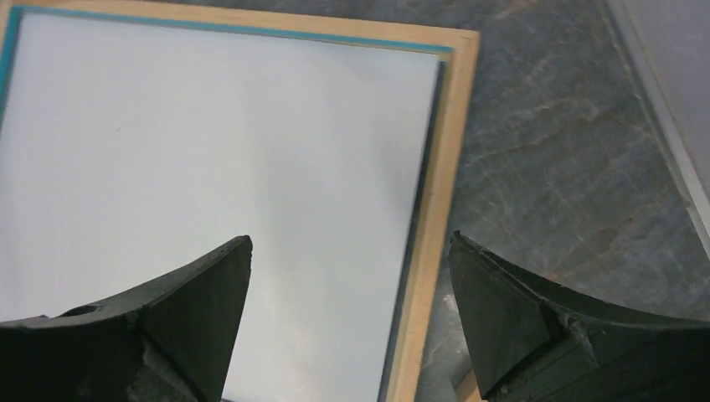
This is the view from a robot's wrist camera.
Input: Would you say the brown backing board located at 460,39 is less than 0.4 m from the gripper's fingertips?
(a) Yes (b) No
Output: a
